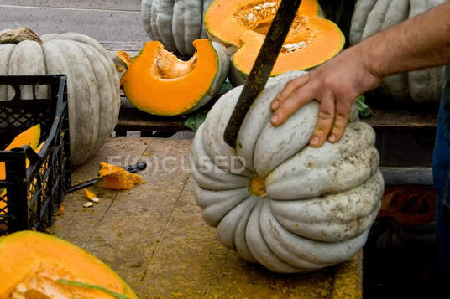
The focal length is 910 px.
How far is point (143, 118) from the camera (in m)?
2.381
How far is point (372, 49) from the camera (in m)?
1.476
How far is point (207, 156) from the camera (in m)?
1.518
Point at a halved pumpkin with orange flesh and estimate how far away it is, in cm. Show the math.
Position in the image: (256, 19)
Edges: (206, 12), (342, 44)
Apparent span = sqrt((342 - 206)^2 + (44 - 12)^2) = 140 px
True span: about 36.9 cm
Distance = focal length * true span / apparent span = 910 * 36.9 / 140 = 239.8 cm
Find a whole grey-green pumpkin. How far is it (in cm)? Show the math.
Position in the image: (293, 185)
Edges: (194, 138), (368, 229)
Apparent span = sqrt((368 - 194)^2 + (229 - 138)^2) = 196 px
True span: about 31.3 cm
Distance = focal length * true span / apparent span = 910 * 31.3 / 196 = 145.3 cm
